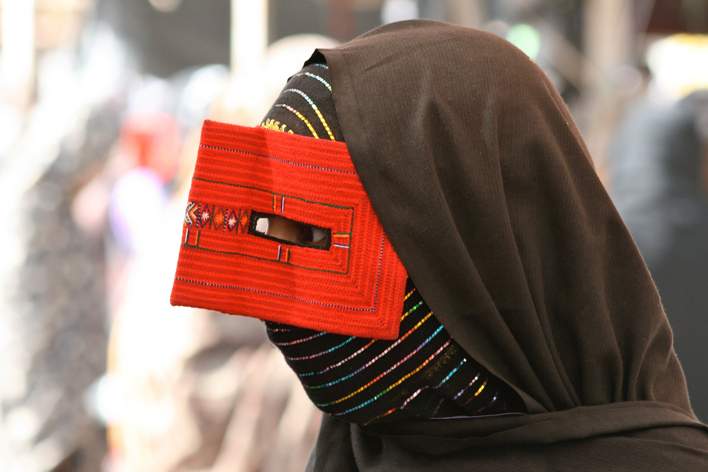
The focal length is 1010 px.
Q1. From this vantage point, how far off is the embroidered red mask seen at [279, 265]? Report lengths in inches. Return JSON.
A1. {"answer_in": 25.5}

